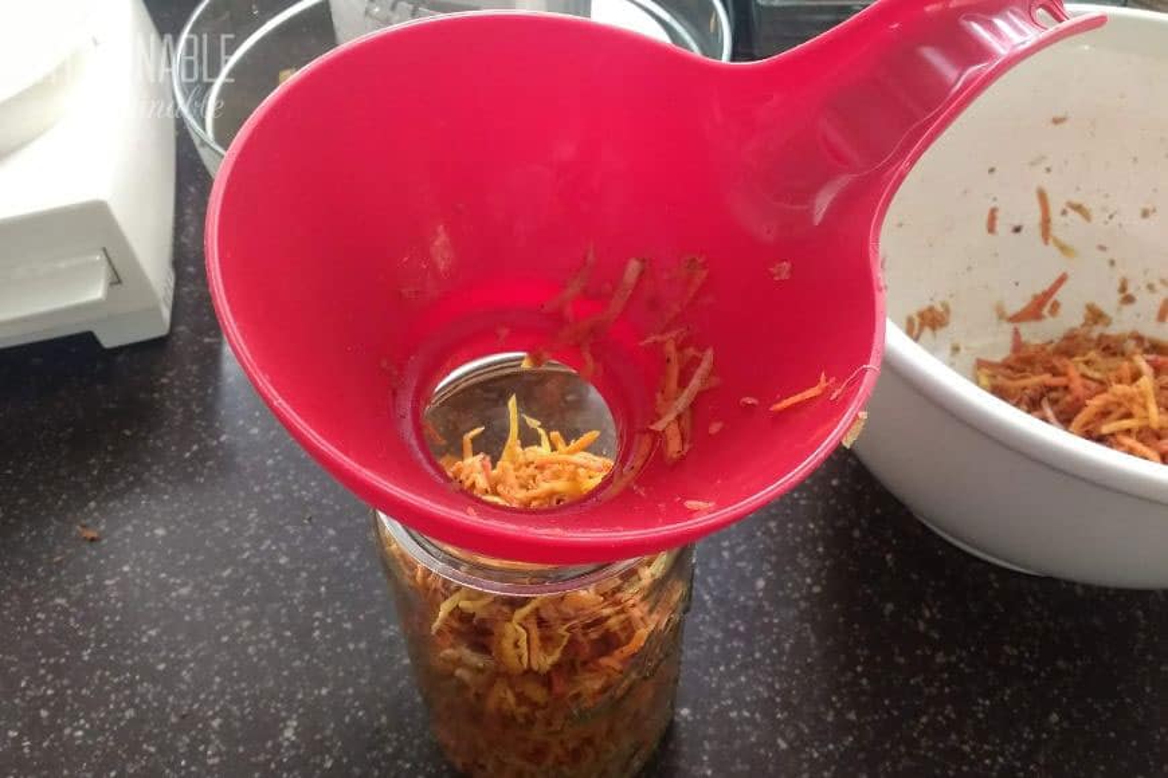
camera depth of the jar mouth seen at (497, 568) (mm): 441
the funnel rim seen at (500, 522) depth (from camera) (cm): 35.9
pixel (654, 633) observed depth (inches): 18.8
